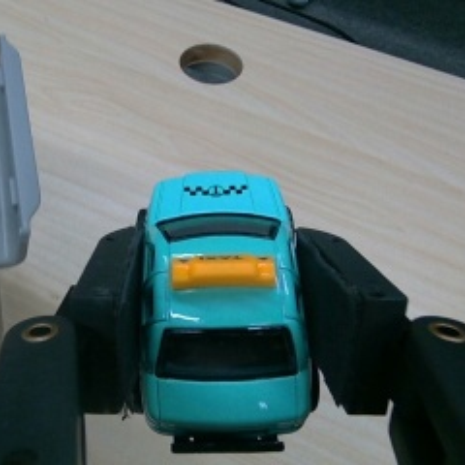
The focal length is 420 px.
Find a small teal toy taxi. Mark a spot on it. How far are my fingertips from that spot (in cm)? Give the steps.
Where the fingertips would meet: at (216, 256), depth ≈ 11.2 cm
Small teal toy taxi: at (219, 299), depth ≈ 7.6 cm
Forward = object depth − fingertip depth = 7.6 − 11.2 = -3.6 cm
Right of the fingertips ≈ -0.2 cm
Down from the fingertips ≈ 0.6 cm
Total distance = √(forward² + right² + down²) = √((-3.6)² + (-0.2)² + 0.6²) = 3.7 cm
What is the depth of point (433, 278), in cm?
24.2
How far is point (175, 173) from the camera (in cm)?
26.9
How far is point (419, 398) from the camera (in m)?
0.06
